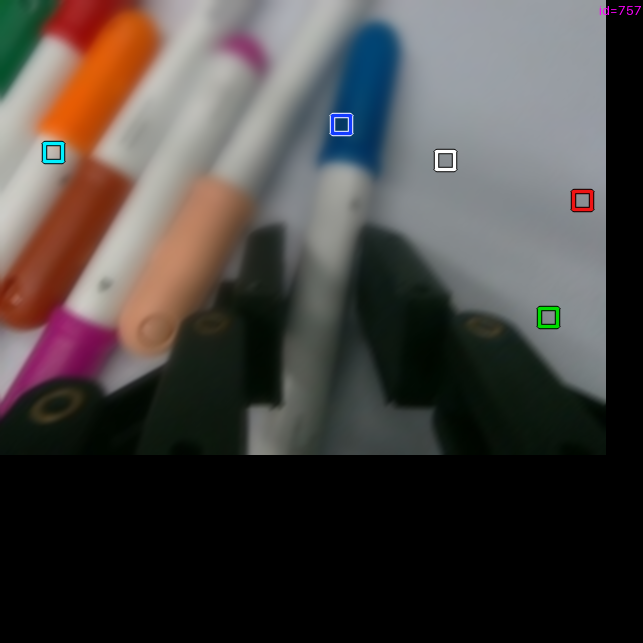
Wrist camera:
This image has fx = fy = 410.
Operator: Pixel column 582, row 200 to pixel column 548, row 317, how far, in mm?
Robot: 36 mm
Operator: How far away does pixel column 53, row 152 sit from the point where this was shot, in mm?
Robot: 113 mm
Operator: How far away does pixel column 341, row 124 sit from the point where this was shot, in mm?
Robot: 117 mm
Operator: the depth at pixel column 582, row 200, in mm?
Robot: 121 mm
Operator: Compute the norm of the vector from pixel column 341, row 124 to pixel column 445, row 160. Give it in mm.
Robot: 33 mm
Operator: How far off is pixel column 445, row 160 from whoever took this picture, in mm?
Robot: 123 mm
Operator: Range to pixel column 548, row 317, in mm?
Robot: 113 mm
